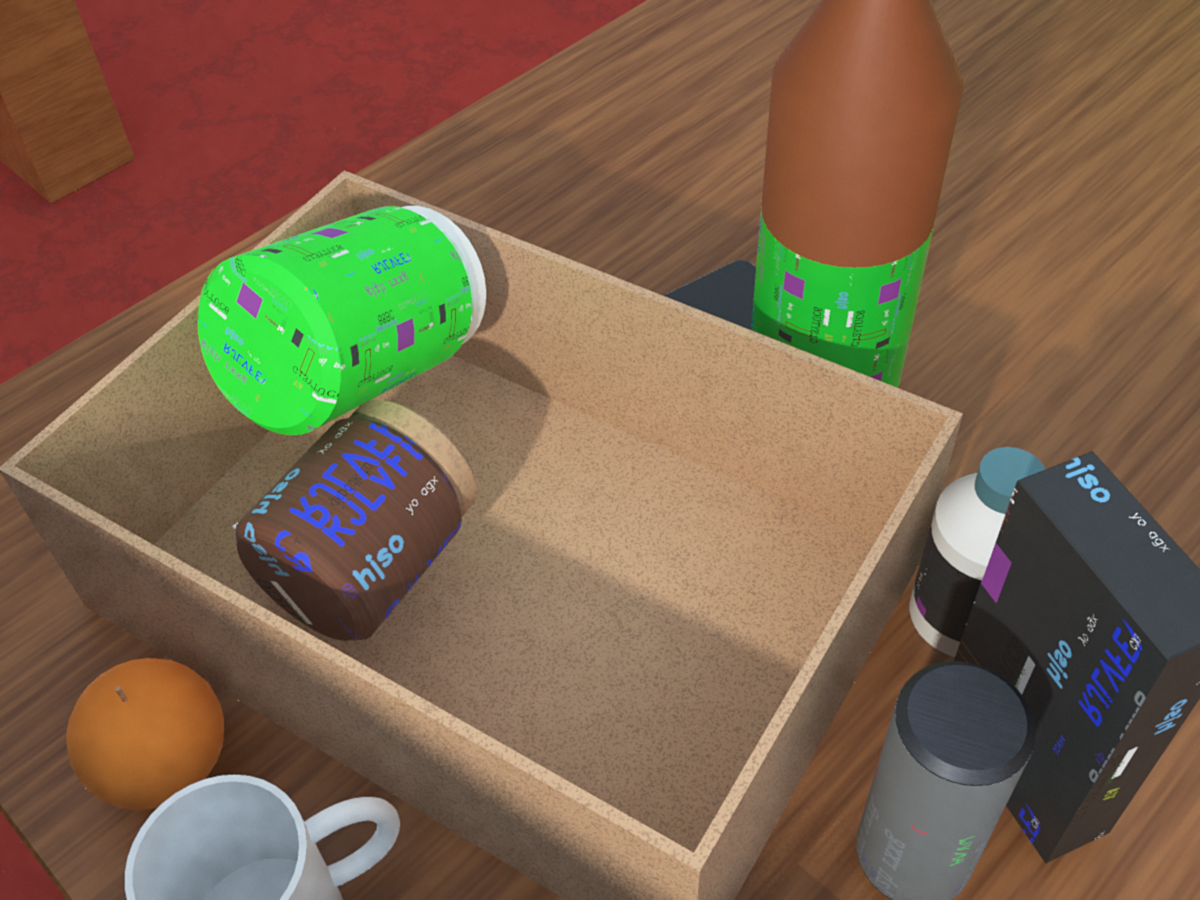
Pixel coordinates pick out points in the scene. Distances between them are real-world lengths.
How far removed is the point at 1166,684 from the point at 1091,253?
0.46m

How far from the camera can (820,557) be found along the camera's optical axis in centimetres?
69.4

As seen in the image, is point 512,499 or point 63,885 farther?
point 512,499

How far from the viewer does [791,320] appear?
0.66m

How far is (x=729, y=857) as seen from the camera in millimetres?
514

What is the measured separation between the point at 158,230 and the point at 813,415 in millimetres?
1609

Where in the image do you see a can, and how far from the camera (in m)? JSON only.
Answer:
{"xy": [942, 780], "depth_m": 0.476}

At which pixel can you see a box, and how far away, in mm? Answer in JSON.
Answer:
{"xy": [1087, 645], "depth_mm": 489}

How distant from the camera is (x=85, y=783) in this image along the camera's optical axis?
58.3 centimetres

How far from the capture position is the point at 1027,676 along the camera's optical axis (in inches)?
21.30

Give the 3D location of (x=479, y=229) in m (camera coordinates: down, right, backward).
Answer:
(-0.122, -0.067, -0.702)

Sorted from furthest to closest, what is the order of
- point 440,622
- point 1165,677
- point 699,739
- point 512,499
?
1. point 512,499
2. point 440,622
3. point 699,739
4. point 1165,677

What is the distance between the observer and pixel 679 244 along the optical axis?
86.9cm

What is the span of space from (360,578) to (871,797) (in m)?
0.25

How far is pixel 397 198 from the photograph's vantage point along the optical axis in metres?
0.72

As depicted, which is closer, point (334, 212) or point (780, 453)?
point (780, 453)

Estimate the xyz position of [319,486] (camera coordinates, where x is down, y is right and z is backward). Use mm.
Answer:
(17, -132, -595)

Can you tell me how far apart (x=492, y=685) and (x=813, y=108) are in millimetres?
324

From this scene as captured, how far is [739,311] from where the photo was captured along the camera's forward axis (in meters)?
0.81
